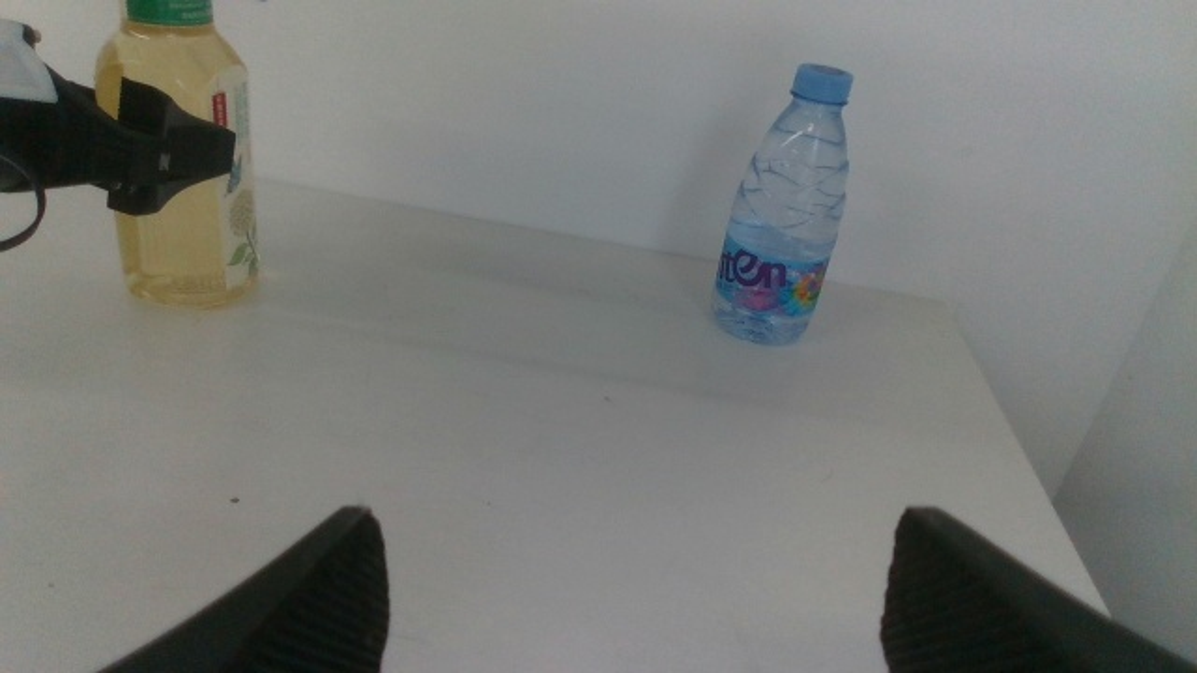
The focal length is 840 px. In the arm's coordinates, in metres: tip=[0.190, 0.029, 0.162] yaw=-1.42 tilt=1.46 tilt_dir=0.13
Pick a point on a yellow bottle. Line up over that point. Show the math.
Yellow bottle: pixel (173, 253)
Where the gripper would land: below the picture
Error right in the picture ≈ -0.224 m
Error up in the picture ≈ 0.343 m
Picture right, in the arm's axes = (cos(yaw), sin(yaw)) = (cos(-1.42), sin(-1.42)) = (0.150, -0.989)
Picture up, in the arm's axes = (-sin(yaw), cos(yaw)) = (0.989, 0.150)
Move = error right · picture right + error up · picture up = -0.224 · (0.150, -0.989) + 0.343 · (0.989, 0.150) = (0.306, 0.273) m
New position = tip + move = (0.190, 0.029) + (0.306, 0.273) = (0.496, 0.302) m
Distance to move = √(0.306² + 0.273²) = 0.410 m
Lined up to begin with (within 0.02 m)? 0.410 ≥ 0.02, so no
